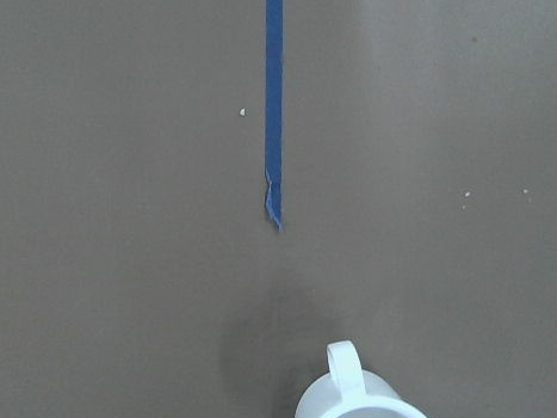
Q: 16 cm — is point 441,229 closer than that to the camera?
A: Nope.
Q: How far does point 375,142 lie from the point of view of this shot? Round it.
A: Approximately 33 cm.
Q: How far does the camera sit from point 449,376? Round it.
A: Approximately 33 cm.
